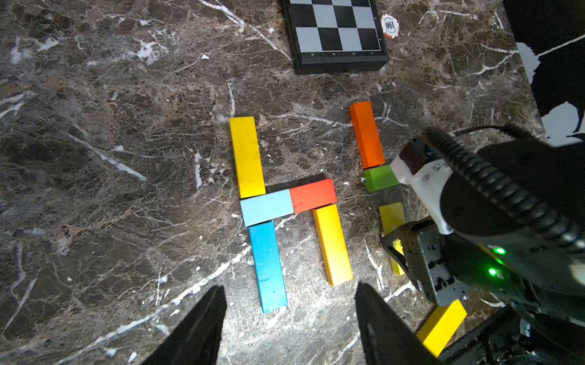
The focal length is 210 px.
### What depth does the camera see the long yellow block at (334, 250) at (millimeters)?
257 mm

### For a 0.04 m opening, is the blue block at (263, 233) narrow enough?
Yep

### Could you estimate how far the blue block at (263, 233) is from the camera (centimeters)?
23.6 cm

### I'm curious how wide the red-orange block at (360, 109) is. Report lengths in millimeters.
32 mm

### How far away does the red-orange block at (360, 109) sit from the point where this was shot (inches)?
11.6 in

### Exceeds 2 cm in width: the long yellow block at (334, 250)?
Yep

